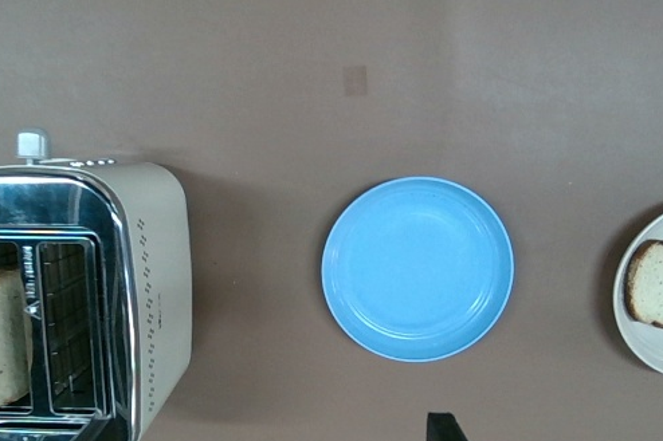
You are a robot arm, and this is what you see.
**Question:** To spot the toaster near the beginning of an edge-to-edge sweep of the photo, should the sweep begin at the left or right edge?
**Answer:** left

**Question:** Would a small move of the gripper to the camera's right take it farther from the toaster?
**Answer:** yes

